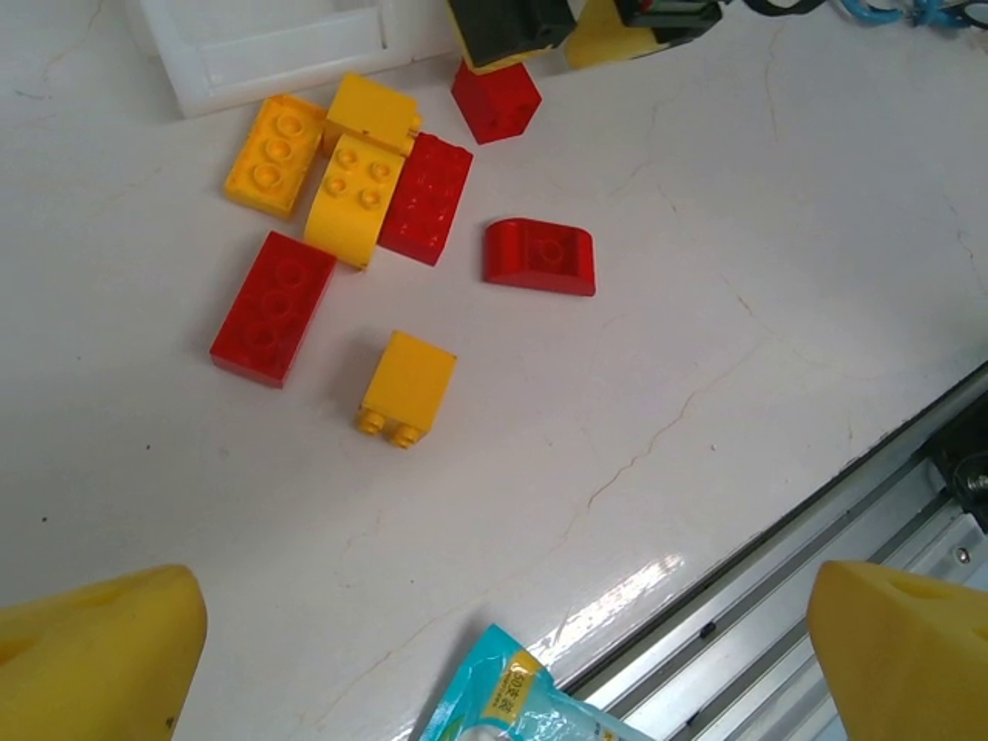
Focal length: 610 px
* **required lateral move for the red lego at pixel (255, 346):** left
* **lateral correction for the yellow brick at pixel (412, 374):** left
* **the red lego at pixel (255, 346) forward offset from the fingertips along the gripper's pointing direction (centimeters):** 16.6
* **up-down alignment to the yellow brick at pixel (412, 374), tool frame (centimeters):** down: 4.5
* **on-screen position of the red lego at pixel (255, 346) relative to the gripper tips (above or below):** above
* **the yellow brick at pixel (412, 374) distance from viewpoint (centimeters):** 26.7
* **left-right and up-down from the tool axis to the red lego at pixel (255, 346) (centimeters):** left: 10.4, down: 3.0
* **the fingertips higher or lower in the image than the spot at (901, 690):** higher
